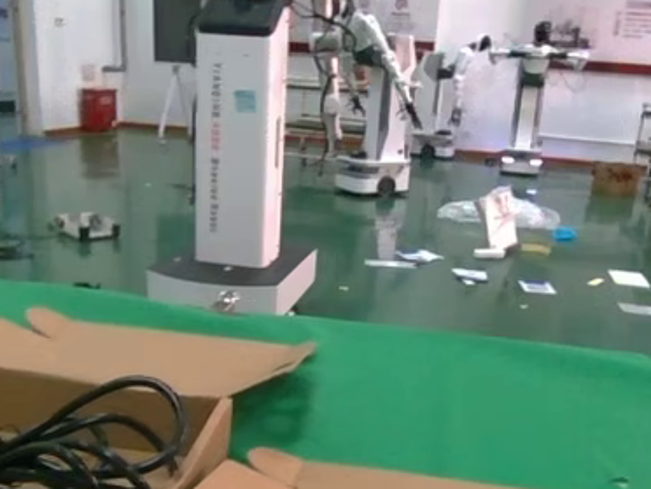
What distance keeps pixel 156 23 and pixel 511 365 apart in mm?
6777

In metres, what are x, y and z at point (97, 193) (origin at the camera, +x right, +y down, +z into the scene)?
(-1.671, -0.363, 5.126)

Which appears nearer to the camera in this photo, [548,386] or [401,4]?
[548,386]

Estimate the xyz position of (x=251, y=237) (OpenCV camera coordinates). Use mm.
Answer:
(-284, -22, 2668)

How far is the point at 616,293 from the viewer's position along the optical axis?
3.54m

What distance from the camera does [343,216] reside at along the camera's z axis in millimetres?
4861

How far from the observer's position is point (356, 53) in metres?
5.20

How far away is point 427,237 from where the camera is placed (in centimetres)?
439.2

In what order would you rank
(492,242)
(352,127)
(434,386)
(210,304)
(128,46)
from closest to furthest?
(434,386) < (210,304) < (492,242) < (352,127) < (128,46)

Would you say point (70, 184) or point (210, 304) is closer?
point (210, 304)

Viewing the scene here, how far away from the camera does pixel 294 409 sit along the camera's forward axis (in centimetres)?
57.9

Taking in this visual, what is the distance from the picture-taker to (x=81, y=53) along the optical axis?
6.81m

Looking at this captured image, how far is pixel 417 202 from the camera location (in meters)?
5.41

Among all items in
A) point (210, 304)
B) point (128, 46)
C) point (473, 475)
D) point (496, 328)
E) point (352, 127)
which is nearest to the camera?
point (473, 475)

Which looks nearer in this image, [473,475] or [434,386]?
[473,475]

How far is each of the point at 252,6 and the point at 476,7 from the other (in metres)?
4.53

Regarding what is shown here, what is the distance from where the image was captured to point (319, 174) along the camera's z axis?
6.13 m

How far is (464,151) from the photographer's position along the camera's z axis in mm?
6761

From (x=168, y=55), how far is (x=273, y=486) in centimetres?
688.5

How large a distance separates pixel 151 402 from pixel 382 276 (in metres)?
3.11

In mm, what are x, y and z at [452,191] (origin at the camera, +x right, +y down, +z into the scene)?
(1093, -442, 5945)

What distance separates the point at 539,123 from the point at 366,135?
2.07m

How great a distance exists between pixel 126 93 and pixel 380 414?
7.22 m
